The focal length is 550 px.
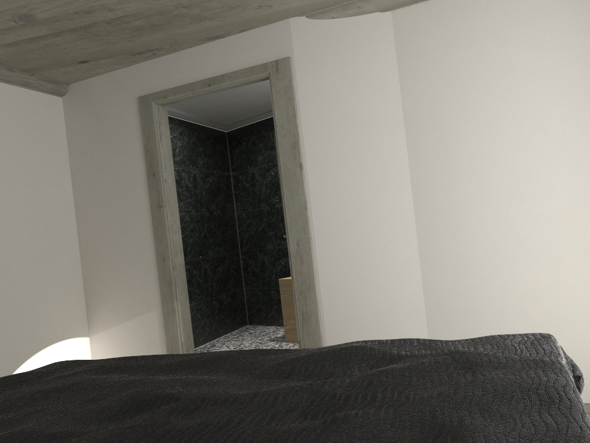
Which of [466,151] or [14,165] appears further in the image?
[14,165]

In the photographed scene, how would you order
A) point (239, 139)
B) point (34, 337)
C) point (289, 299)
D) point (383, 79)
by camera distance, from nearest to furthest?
point (383, 79), point (34, 337), point (289, 299), point (239, 139)

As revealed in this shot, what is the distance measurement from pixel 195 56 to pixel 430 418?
3839 millimetres

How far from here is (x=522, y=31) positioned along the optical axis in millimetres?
3266

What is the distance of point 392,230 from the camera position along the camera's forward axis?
375cm

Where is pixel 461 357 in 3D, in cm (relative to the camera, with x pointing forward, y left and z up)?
(166, -52, -43)

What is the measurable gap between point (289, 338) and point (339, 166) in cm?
306

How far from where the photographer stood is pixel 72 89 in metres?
5.19

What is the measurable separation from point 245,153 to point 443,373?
648 cm

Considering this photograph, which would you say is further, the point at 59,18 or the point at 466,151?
the point at 59,18

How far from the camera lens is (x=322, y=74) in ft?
12.8

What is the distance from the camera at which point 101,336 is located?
16.9 feet

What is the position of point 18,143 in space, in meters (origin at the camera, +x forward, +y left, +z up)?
(4.77, 2.21, 0.63)

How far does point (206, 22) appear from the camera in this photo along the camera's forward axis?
3.99m

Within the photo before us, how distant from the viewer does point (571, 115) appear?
313 cm

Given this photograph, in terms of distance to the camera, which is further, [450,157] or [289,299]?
[289,299]

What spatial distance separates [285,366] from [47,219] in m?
3.72

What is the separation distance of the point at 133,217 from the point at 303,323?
72.2 inches

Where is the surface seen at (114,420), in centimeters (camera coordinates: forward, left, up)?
(162, 50, -56)

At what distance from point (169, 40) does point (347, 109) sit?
1.48 metres

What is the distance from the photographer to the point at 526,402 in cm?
123

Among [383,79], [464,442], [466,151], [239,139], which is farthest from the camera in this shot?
[239,139]

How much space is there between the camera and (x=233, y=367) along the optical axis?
6.83 ft
